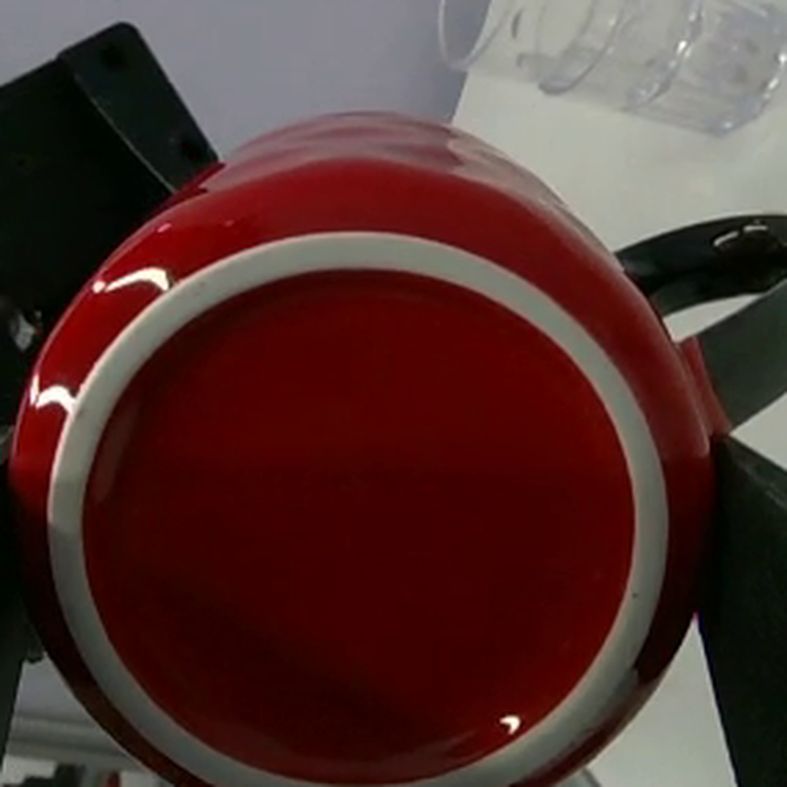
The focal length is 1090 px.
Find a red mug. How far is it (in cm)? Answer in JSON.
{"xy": [365, 440], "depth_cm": 11.1}
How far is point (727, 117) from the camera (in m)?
0.494
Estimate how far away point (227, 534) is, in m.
0.113
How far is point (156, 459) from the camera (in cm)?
11.2
